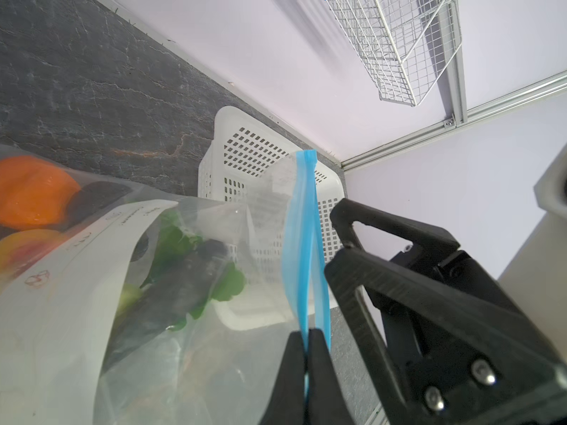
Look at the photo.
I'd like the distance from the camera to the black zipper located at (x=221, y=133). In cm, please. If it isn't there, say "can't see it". can't see it
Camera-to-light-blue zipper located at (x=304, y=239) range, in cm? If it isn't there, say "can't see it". about 10 centimeters
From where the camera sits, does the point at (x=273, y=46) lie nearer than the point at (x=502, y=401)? no
